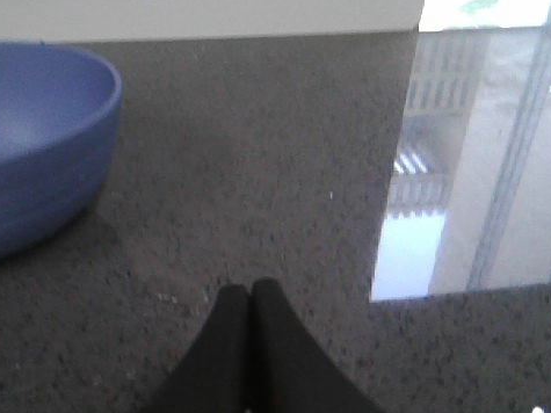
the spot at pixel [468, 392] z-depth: 22 cm
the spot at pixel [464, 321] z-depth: 24 cm
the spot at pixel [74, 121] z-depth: 33 cm
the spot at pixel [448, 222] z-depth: 30 cm
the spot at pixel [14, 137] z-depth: 34 cm
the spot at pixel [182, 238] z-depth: 28 cm
